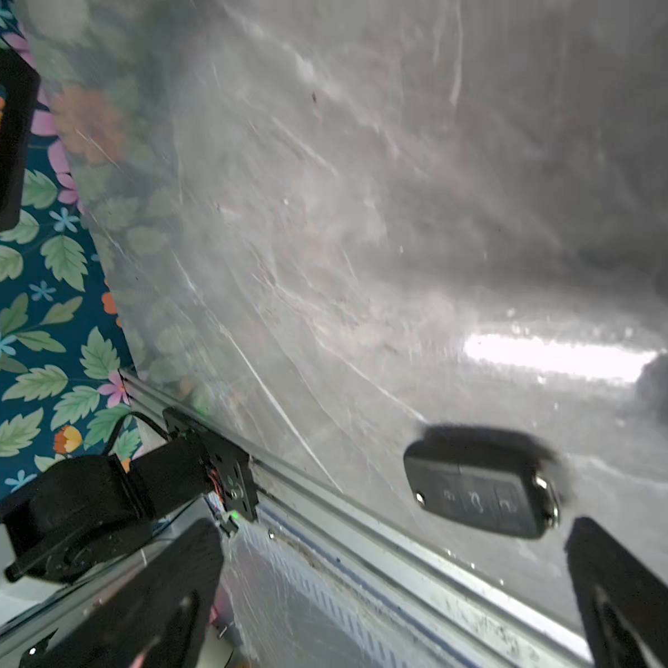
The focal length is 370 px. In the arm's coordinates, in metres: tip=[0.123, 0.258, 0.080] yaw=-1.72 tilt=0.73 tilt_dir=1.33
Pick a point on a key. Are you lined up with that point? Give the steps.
Key: pixel (482, 489)
Where the gripper would land, going straight down: (513, 405)
Error right in the picture: about -0.002 m
Error up in the picture: about -0.030 m
Picture right, in the arm's axes = (cos(yaw), sin(yaw)) = (cos(-1.72), sin(-1.72)) = (-0.149, -0.989)
Picture up, in the arm's axes = (-sin(yaw), cos(yaw)) = (0.989, -0.149)
Move = error right * picture right + error up * picture up = -0.002 * (-0.149, -0.989) + (-0.030) * (0.989, -0.149) = (-0.029, 0.006) m
Target = tip + move = (0.123, 0.258) + (-0.029, 0.006) = (0.094, 0.264) m
Length of the move = sqrt((-0.029)^2 + 0.006^2) = 0.030 m
Lined up (within 0.02 m)? 0.030 >= 0.02, so no
